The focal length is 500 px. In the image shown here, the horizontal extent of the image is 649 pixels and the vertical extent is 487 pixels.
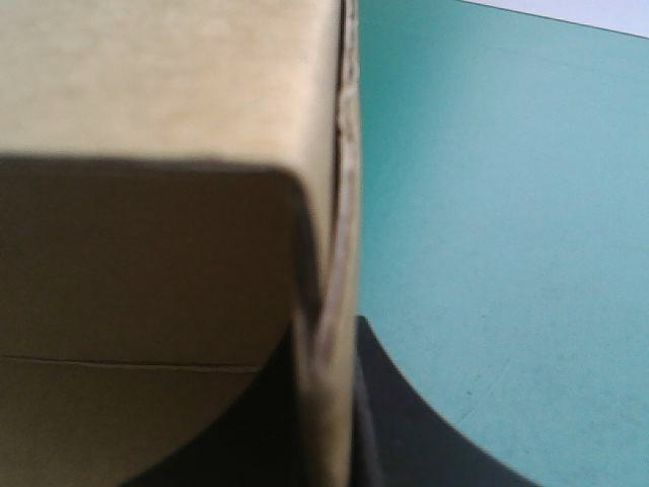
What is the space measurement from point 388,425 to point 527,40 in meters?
0.376

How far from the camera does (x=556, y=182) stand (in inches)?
11.75

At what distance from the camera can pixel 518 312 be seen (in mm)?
251

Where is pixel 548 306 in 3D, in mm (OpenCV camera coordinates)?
(112, 43, 252)

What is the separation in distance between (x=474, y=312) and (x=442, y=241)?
0.044 m

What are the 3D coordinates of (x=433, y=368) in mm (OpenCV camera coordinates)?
(52, 70, 236)

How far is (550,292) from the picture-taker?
25.7 centimetres

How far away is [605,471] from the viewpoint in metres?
0.208

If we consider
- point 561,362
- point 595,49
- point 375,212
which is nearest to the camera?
point 561,362

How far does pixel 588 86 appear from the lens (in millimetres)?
346

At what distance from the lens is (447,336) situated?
9.66 inches

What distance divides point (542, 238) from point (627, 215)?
5.2 centimetres

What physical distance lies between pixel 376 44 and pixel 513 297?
0.224 meters

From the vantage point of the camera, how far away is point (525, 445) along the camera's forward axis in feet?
0.706

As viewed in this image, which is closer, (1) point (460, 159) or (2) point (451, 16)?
(1) point (460, 159)

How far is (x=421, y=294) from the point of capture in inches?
10.19

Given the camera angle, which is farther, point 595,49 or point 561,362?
point 595,49
